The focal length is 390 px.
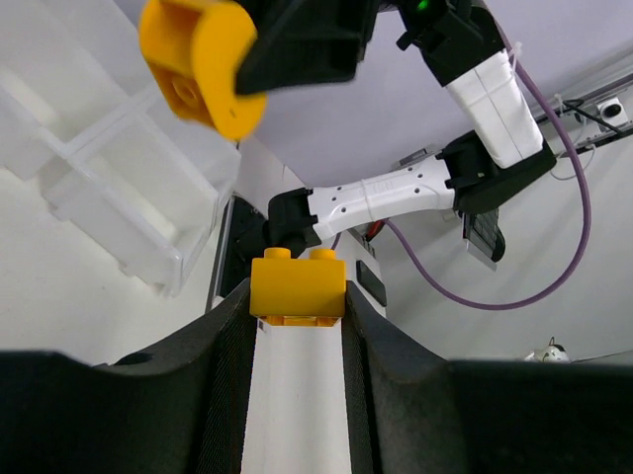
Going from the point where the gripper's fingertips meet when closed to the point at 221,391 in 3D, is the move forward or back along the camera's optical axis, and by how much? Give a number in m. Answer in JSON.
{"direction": "back", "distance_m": 0.063}

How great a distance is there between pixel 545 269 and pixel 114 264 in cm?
144.6

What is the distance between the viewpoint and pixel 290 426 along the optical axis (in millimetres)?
583

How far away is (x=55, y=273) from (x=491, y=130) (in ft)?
1.547

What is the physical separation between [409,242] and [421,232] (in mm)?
55

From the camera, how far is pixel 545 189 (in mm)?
1097

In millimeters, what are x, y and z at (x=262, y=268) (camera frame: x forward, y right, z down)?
(124, -17, 9)

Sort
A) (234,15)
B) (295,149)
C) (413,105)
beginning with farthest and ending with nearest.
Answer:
(295,149), (413,105), (234,15)

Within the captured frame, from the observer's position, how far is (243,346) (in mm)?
113

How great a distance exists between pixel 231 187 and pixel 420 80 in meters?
0.408

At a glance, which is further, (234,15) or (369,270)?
(369,270)

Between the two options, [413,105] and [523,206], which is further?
[523,206]

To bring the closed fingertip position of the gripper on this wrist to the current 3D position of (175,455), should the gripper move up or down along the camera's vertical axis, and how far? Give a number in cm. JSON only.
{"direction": "down", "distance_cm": 1.9}

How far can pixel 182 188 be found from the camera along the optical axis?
1.598 ft

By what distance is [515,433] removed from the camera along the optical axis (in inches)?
1.20

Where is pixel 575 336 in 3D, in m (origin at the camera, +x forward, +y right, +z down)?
(1.860, 1.263, 0.471)

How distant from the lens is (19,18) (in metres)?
0.370

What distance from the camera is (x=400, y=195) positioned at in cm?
51.0

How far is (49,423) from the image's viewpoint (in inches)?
1.44

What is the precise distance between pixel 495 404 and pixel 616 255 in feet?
5.470

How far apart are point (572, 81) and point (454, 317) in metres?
1.146

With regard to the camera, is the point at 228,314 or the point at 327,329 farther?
the point at 327,329

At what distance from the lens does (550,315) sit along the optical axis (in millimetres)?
1688

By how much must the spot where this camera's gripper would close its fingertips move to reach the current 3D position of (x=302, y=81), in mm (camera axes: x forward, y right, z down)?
(49, -1, -99)

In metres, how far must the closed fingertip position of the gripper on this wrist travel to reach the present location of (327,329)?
0.655

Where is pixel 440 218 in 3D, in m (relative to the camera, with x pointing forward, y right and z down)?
(1.176, 0.381, -0.063)

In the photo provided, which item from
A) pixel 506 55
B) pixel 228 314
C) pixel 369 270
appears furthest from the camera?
pixel 369 270
